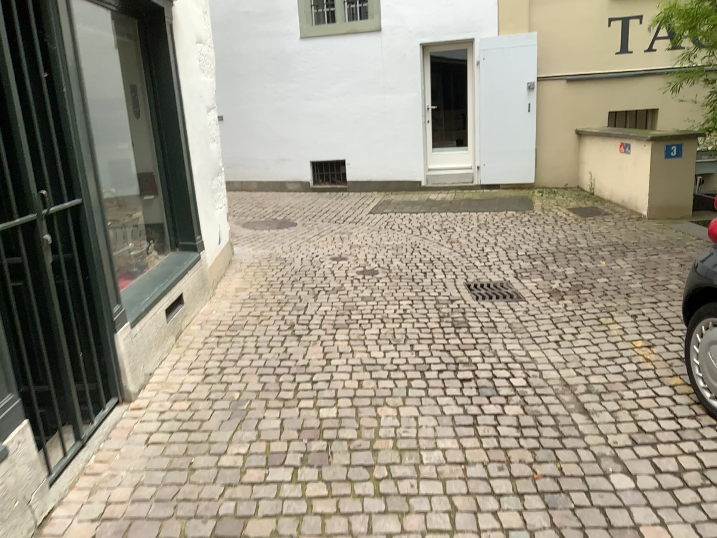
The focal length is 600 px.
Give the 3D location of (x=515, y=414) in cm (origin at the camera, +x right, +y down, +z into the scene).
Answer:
(79, 70, 290)

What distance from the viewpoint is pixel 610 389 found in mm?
3088

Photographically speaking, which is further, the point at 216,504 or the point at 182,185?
the point at 182,185

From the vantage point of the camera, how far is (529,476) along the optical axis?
2414 millimetres

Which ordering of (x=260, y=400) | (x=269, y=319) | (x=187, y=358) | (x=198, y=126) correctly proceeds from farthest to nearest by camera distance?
(x=198, y=126) → (x=269, y=319) → (x=187, y=358) → (x=260, y=400)

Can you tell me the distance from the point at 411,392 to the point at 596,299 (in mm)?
2062

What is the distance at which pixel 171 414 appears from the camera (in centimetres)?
298

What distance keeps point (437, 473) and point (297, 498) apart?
58 cm

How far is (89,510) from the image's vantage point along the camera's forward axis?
225cm

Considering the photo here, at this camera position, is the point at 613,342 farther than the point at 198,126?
No

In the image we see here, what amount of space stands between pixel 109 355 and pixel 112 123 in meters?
2.16

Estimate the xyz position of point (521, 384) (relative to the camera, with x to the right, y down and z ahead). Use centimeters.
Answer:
(91, 62, 322)

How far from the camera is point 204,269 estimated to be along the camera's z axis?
475cm

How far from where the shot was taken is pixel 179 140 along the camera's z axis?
4547 millimetres

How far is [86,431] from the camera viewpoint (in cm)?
277

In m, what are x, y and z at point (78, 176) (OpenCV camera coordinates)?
(-1.29, -0.44, 2.83)

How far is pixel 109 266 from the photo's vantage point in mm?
3062

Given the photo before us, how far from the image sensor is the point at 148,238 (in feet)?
15.4

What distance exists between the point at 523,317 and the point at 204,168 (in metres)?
2.73

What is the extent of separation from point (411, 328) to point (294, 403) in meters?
1.28

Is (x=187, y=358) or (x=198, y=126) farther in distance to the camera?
(x=198, y=126)

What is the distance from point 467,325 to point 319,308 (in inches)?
44.8

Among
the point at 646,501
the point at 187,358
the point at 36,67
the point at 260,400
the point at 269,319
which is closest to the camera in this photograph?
the point at 646,501
